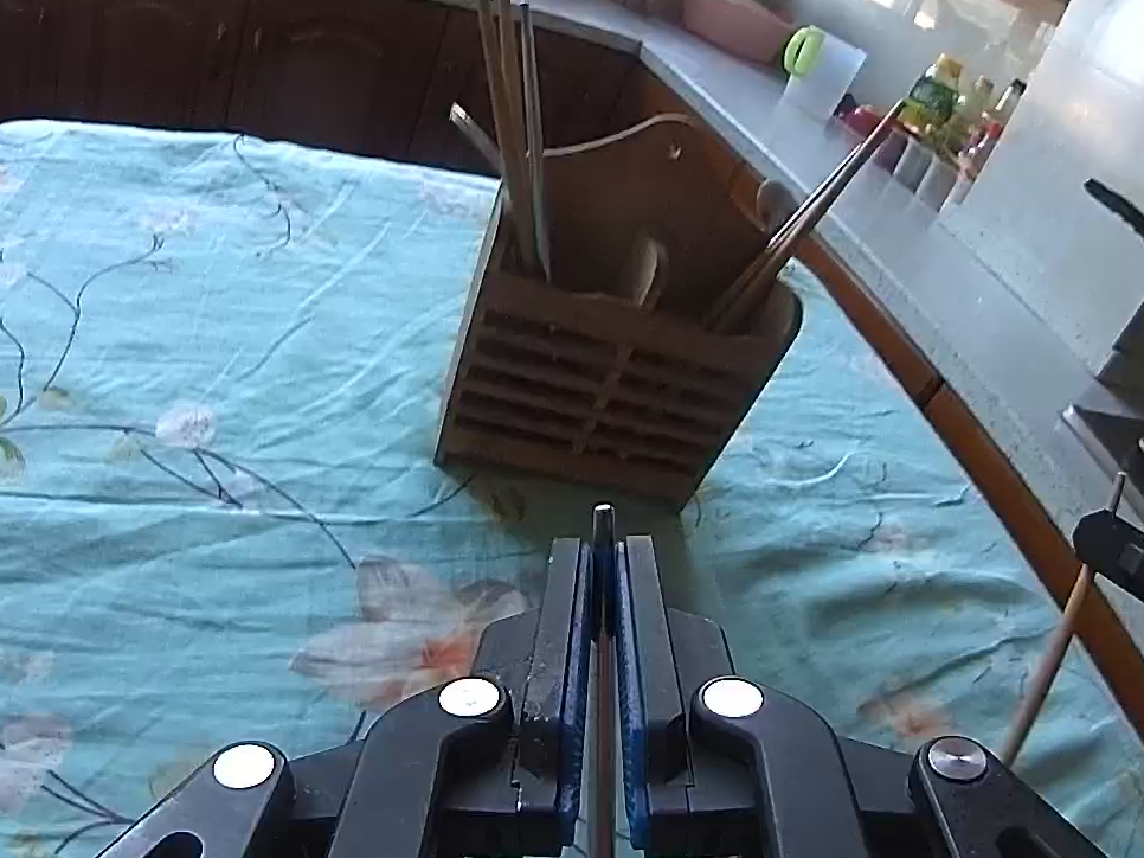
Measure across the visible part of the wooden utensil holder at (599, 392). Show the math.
Actual size: about 14.6 cm
Edges: (461, 328), (746, 412)
Size in pixels = sqrt((746 - 461)^2 + (412 - 328)^2) = 297 px
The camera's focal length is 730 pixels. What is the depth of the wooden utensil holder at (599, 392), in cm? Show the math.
Distance = focal length * actual size / size in pixels = 730 * 14.6 / 297 = 35.9 cm
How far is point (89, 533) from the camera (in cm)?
24.8
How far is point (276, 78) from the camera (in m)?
1.13
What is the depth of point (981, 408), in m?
0.58
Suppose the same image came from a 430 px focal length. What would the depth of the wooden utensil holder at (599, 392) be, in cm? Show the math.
Distance = focal length * actual size / size in pixels = 430 * 14.6 / 297 = 21.1 cm
